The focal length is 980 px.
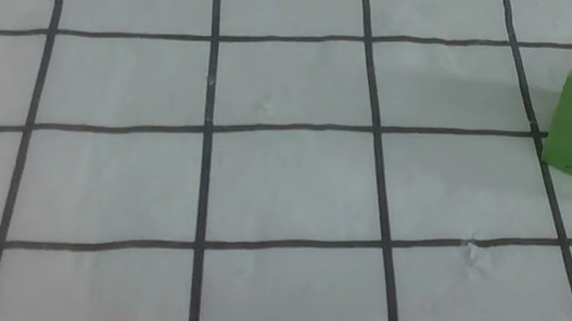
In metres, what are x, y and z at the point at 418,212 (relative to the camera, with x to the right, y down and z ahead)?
(0.036, 0.014, 0.265)

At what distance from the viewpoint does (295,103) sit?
289 mm

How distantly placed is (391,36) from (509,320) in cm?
10.8

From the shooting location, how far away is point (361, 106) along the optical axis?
0.951ft

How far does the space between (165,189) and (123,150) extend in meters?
0.02

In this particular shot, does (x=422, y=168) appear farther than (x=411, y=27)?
No

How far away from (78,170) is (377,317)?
0.09 metres

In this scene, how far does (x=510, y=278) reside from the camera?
0.825 feet

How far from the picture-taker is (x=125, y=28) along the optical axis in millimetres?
308

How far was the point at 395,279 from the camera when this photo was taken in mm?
250

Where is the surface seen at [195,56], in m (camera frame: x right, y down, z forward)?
(-0.027, -0.032, 0.301)

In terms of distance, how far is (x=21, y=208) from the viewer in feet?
0.85

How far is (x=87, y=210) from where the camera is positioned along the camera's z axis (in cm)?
26.0

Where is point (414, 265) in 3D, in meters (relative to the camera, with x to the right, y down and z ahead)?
(0.033, 0.027, 0.253)

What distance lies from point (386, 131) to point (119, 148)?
0.07 m

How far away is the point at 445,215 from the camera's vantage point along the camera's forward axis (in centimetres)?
26.4

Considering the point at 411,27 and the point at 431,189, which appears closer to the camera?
the point at 431,189

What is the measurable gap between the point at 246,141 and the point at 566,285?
3.77 inches

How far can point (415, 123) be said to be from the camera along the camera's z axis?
287 mm

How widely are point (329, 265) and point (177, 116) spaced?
66 millimetres
